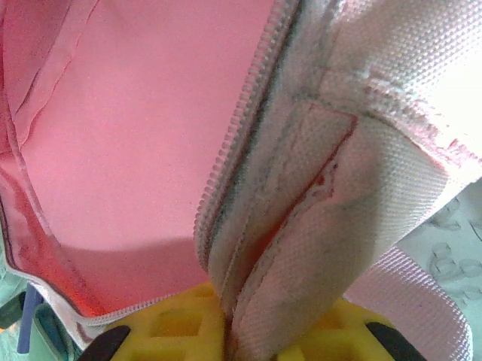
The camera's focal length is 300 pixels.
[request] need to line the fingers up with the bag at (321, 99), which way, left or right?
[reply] Right
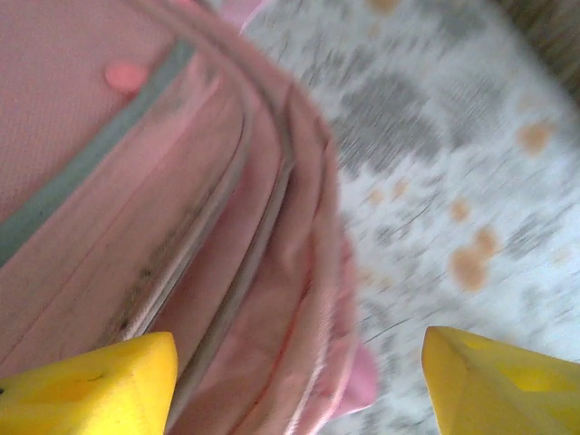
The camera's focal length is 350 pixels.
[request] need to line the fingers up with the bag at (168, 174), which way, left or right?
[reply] Left
